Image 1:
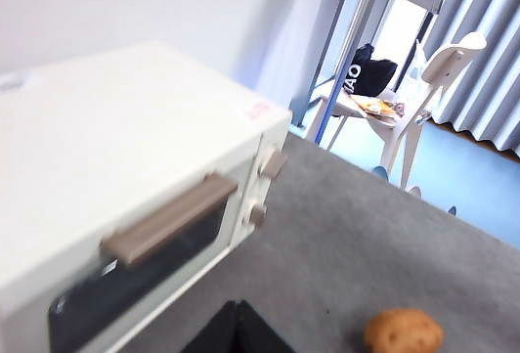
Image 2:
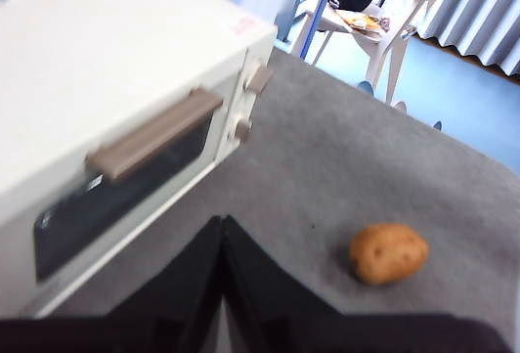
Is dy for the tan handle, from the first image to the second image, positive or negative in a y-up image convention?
positive
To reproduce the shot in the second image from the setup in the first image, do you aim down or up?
down
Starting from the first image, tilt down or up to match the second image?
down
